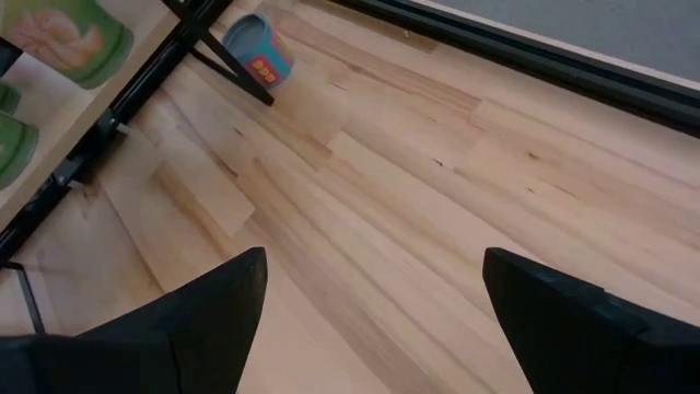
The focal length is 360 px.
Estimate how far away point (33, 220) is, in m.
0.528
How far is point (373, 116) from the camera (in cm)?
36.1
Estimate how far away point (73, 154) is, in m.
0.520
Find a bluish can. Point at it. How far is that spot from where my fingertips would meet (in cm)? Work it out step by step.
Where the fingertips would meet: pixel (381, 260), depth ≈ 10.9 cm
Bluish can: pixel (254, 44), depth ≈ 38.8 cm
Forward = object depth - fingertip depth = 38.8 - 10.9 = 27.9 cm
Right of the fingertips ≈ -11.2 cm
Down from the fingertips ≈ -18.9 cm
Distance = √(forward² + right² + down²) = √(27.9² + (-11.2)² + (-18.9)²) = 35.5 cm
